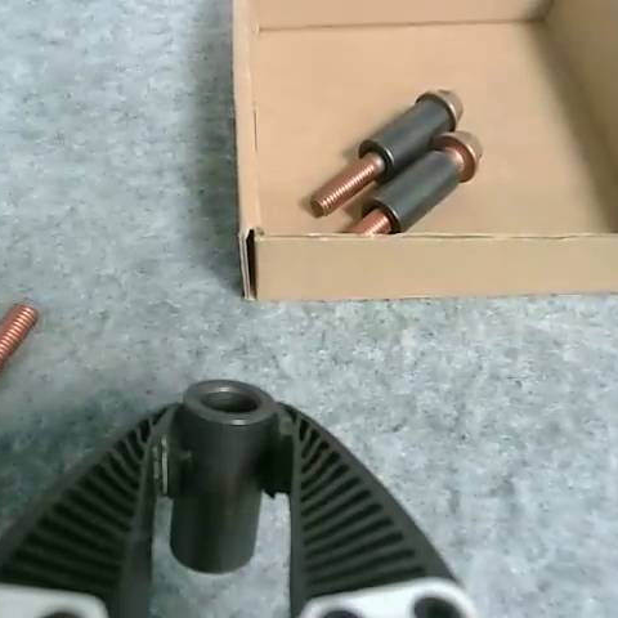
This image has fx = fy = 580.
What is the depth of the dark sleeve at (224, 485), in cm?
12.3
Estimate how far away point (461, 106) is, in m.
0.23
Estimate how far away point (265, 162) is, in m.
0.23
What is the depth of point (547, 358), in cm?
18.7
